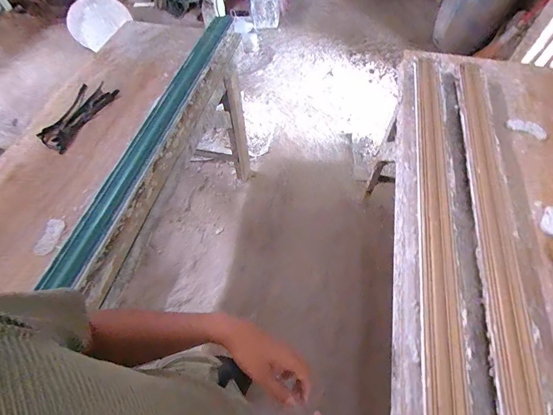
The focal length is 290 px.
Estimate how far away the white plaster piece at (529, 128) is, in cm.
100.0
